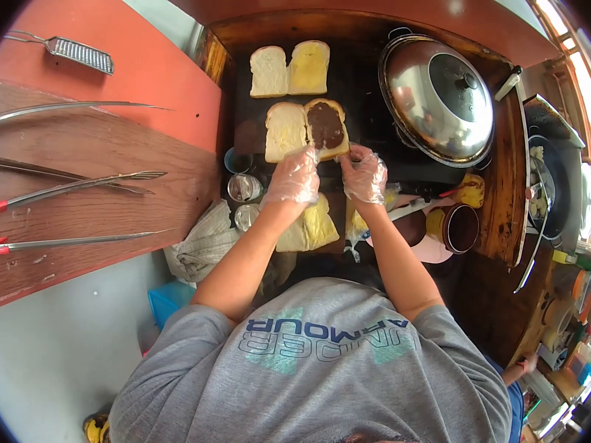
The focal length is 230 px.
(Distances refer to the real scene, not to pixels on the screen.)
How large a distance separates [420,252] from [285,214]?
1.575 feet

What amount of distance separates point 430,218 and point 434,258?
0.472 feet

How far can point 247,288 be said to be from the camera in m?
0.37

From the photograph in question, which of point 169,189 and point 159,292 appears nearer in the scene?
point 169,189

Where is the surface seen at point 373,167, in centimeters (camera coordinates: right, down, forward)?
(14.7, -10.4, 40.8)

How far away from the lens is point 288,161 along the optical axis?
0.37m

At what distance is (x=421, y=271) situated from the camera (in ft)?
1.20

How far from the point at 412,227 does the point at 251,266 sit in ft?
1.57

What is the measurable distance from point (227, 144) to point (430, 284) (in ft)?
1.96

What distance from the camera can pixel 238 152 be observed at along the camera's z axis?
51.7cm

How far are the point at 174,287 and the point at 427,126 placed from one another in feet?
2.34

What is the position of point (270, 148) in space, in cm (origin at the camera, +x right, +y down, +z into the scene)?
(-5.5, -16.1, 48.4)

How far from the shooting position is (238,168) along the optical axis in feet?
2.18

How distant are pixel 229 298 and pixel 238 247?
0.280ft

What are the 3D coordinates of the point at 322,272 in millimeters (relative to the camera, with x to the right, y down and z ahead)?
(70, 132, 581)

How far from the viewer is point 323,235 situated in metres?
0.64

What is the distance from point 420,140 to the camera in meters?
0.38

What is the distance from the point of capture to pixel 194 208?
1.579 ft

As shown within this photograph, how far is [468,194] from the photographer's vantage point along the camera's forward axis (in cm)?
55.8
